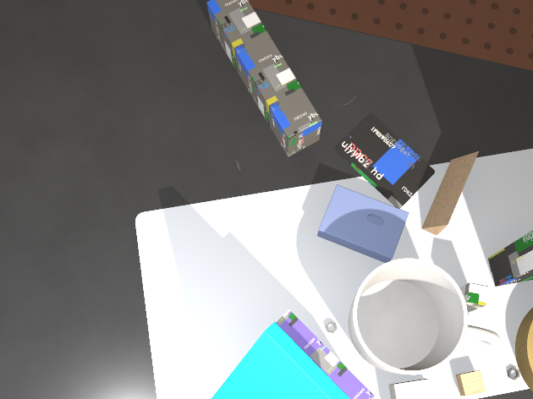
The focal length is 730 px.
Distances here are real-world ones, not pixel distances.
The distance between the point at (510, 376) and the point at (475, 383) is 3.8cm.
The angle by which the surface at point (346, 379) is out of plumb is 90°.
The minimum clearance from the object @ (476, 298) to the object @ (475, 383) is 5.3cm.
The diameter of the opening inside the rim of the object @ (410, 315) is 8.7cm.
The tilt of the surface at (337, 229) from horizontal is 0°.
